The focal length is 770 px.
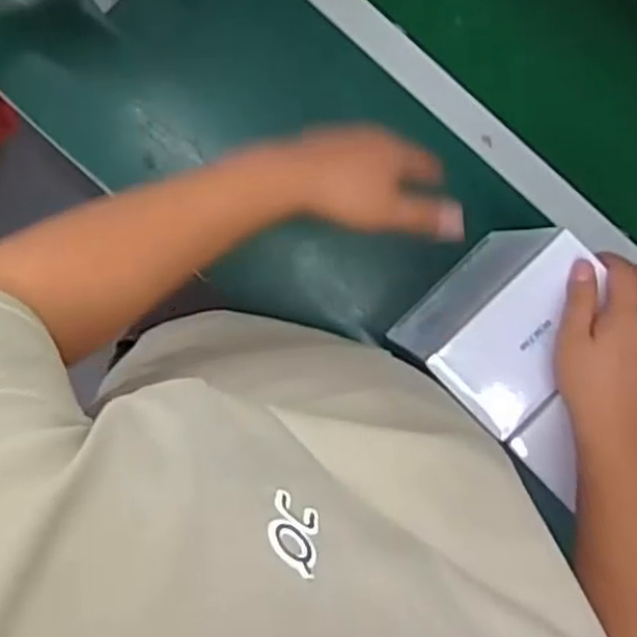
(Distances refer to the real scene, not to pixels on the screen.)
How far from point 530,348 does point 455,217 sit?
139 millimetres

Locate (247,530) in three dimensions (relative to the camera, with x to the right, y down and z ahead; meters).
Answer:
(-0.024, 0.068, 0.258)

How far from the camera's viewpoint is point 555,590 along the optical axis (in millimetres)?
433

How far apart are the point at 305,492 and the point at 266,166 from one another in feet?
0.899

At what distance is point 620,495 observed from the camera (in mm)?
585

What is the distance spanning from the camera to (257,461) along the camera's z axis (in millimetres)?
310

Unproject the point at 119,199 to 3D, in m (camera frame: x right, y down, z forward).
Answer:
(-0.125, -0.075, 0.468)

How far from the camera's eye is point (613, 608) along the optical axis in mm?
568

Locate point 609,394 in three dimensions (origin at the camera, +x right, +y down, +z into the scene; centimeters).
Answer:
(21.6, 5.4, 60.2)

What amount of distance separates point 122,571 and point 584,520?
18.29 inches

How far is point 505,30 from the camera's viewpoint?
824 millimetres

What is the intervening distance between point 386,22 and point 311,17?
3.83 inches

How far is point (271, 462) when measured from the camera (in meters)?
0.315

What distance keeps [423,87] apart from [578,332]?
0.325 m

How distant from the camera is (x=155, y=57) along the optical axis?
0.847 meters

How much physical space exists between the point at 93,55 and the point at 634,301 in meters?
0.611

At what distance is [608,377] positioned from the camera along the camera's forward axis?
60.6 centimetres

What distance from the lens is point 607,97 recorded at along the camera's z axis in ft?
2.820
